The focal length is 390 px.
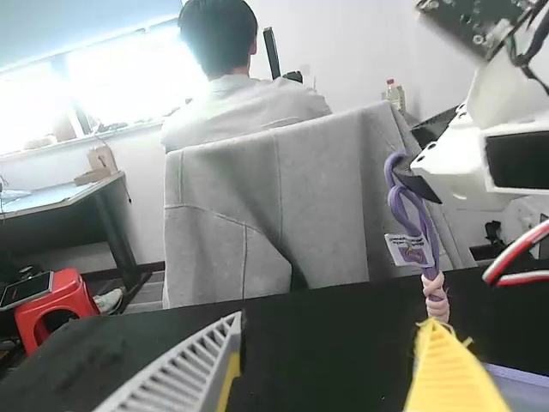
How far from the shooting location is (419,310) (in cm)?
52.6

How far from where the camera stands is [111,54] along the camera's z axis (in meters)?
2.35

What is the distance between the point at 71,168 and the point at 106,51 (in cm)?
78.8

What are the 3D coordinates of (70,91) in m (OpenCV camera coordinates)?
(-1.236, -0.701, 2.487)

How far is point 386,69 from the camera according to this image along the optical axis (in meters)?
1.96

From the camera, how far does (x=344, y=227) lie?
29.01 inches

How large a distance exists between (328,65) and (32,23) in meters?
1.82

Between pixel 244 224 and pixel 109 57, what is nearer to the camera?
pixel 244 224

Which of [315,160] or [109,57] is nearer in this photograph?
[315,160]

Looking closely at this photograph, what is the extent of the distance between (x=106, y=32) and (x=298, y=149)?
2.09 metres

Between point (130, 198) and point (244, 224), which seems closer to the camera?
point (244, 224)

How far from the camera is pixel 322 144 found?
2.285 feet

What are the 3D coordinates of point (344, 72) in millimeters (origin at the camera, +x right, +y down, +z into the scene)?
(403, -661, 2000)

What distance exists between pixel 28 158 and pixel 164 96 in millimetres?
1035

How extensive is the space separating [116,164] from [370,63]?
5.334 ft

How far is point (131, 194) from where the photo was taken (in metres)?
2.53

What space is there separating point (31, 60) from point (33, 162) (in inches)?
25.41

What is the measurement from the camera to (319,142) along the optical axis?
27.46 inches

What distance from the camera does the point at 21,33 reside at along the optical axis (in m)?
2.40

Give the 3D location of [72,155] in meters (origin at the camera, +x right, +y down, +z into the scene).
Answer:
(-1.263, -0.302, 2.563)

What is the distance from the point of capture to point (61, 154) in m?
2.57
